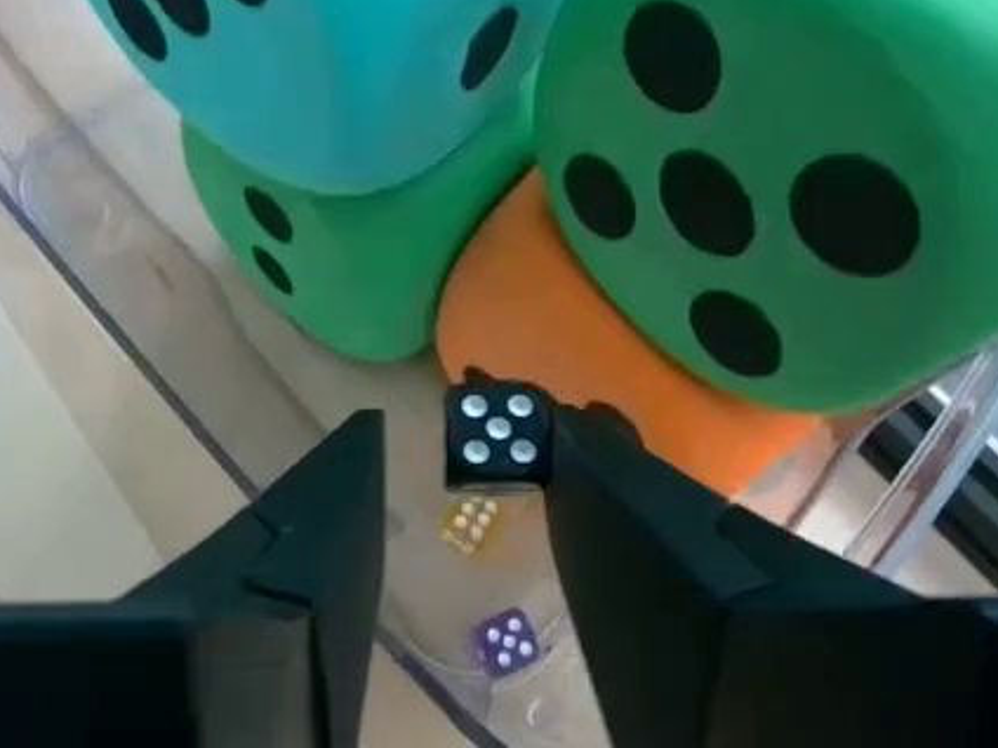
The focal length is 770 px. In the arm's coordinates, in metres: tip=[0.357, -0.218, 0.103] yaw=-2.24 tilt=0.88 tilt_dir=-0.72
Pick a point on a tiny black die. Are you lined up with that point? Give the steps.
Tiny black die: pixel (495, 431)
Where the gripper would land, going straight down: (477, 454)
Error right in the picture ≈ 0.002 m
Error up in the picture ≈ 0.003 m
Picture right, in the arm's axes = (cos(yaw), sin(yaw)) = (cos(-2.24), sin(-2.24)) = (-0.620, -0.784)
Picture up, in the arm's axes = (-sin(yaw), cos(yaw)) = (0.784, -0.620)
Move = error right × picture right + error up × picture up = 0.002 × (-0.620, -0.784) + 0.003 × (0.784, -0.620) = (0.001, -0.003) m
New position = tip + move = (0.357, -0.218) + (0.001, -0.003) = (0.358, -0.221) m
Distance to move = √(0.001² + (-0.003)²) = 0.003 m
Lined up (within 0.02 m)? 0.003 < 0.02, so yes
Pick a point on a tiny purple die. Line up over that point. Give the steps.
Tiny purple die: pixel (507, 640)
Where the gripper would land, going straight down: (477, 454)
Error right in the picture ≈ 0.023 m
Error up in the picture ≈ -0.011 m
Picture right, in the arm's axes = (cos(yaw), sin(yaw)) = (cos(-2.24), sin(-2.24)) = (-0.620, -0.784)
Picture up, in the arm's axes = (-sin(yaw), cos(yaw)) = (0.784, -0.620)
Move = error right × picture right + error up × picture up = 0.023 × (-0.620, -0.784) + (-0.011) × (0.784, -0.620) = (-0.023, -0.011) m
New position = tip + move = (0.357, -0.218) + (-0.023, -0.011) = (0.334, -0.229) m
Distance to move = √((-0.023)² + (-0.011)²) = 0.025 m
Already lined up (within 0.02 m)? 0.025 ≥ 0.02, so no
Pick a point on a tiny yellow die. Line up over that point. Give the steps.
Tiny yellow die: pixel (471, 523)
Where the gripper would land, going straight down: (477, 454)
Error right in the picture ≈ 0.014 m
Error up in the picture ≈ 0.020 m, ignoring height (the point only appears below the landing spot because of the viewpoint)
Picture right, in the arm's axes = (cos(yaw), sin(yaw)) = (cos(-2.24), sin(-2.24)) = (-0.620, -0.784)
Picture up, in the arm's axes = (-sin(yaw), cos(yaw)) = (0.784, -0.620)
Move = error right × picture right + error up × picture up = 0.014 × (-0.620, -0.784) + 0.020 × (0.784, -0.620) = (0.007, -0.023) m
New position = tip + move = (0.357, -0.218) + (0.007, -0.023) = (0.364, -0.241) m
Distance to move = √(0.007² + (-0.023)²) = 0.024 m
Already lined up (within 0.02 m)? 0.024 ≥ 0.02, so no
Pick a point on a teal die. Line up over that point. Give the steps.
Teal die: pixel (340, 19)
Where the gripper would land, going straight down: (477, 454)
Error right in the picture ≈ -0.022 m
Error up in the picture ≈ 0.053 m
Picture right, in the arm's axes = (cos(yaw), sin(yaw)) = (cos(-2.24), sin(-2.24)) = (-0.620, -0.784)
Picture up, in the arm's axes = (-sin(yaw), cos(yaw)) = (0.784, -0.620)
Move = error right × picture right + error up × picture up = -0.022 × (-0.620, -0.784) + 0.053 × (0.784, -0.620) = (0.055, -0.016) m
New position = tip + move = (0.357, -0.218) + (0.055, -0.016) = (0.412, -0.234) m
Distance to move = √(0.055² + (-0.016)²) = 0.057 m
Already lined up (within 0.02 m)? 0.057 ≥ 0.02, so no
